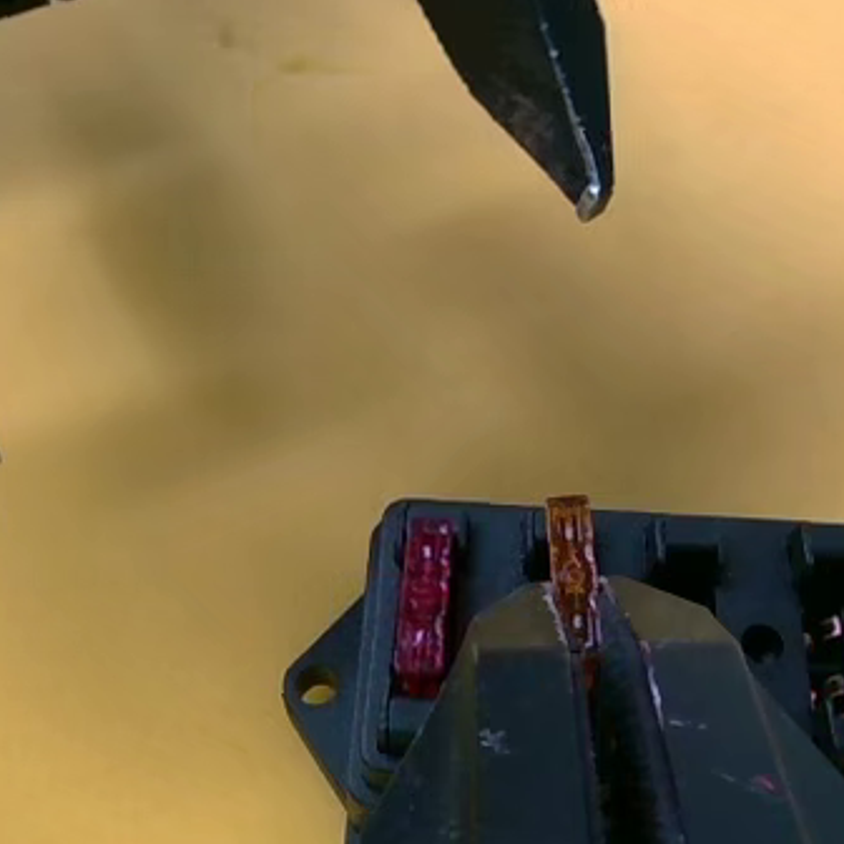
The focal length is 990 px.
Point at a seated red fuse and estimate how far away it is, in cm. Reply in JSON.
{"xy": [428, 604], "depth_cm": 11.6}
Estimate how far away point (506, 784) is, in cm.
6.3
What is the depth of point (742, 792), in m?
0.064
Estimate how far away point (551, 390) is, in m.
0.167
